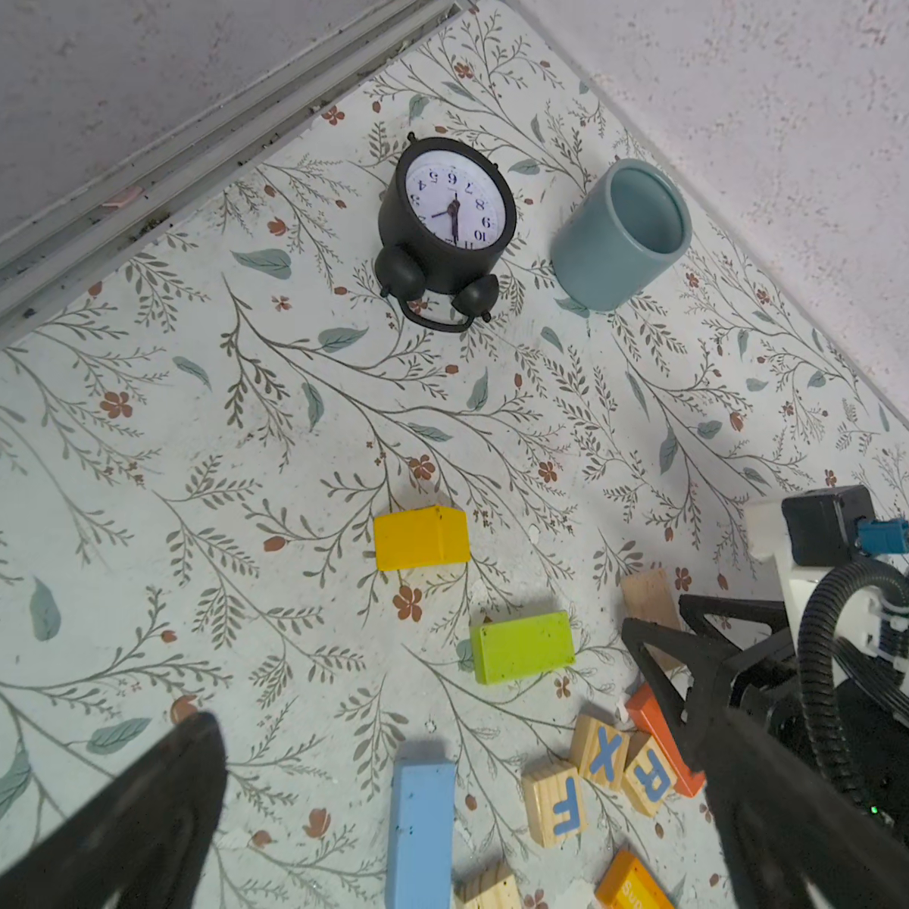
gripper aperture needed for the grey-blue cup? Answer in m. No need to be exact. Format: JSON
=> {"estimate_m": 0.07}
